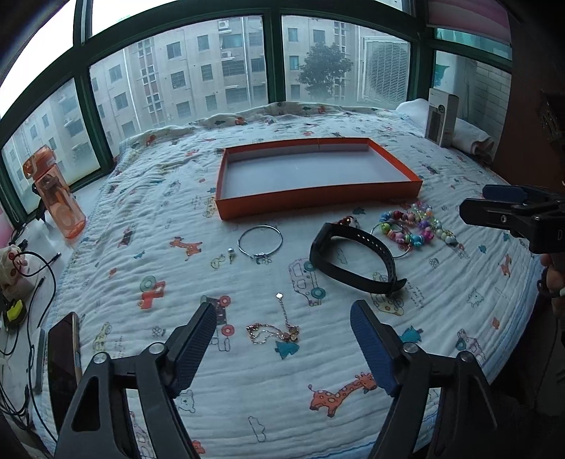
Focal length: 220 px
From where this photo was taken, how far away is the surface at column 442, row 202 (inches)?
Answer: 11.3
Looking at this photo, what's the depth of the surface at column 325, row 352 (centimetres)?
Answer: 15.3
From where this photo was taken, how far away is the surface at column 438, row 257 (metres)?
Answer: 0.209
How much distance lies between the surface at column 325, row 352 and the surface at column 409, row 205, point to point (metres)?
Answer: 0.249
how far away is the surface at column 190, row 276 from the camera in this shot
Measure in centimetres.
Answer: 21.3
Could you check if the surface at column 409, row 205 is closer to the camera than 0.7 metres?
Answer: Yes
